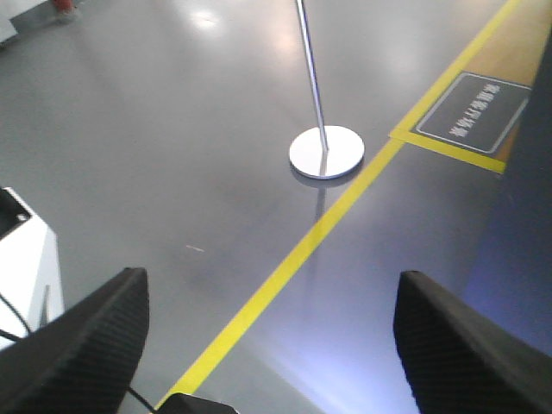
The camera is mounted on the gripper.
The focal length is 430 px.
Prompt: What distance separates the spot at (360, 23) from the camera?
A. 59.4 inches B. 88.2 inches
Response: B. 88.2 inches

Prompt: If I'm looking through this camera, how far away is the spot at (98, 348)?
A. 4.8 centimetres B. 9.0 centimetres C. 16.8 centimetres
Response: B. 9.0 centimetres

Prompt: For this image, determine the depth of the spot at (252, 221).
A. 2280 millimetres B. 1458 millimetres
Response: B. 1458 millimetres

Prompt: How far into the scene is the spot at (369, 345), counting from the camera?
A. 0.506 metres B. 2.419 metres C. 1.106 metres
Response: C. 1.106 metres

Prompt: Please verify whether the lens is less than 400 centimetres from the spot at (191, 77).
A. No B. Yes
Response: B. Yes

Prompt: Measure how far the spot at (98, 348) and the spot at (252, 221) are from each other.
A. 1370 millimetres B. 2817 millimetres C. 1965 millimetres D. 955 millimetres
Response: A. 1370 millimetres

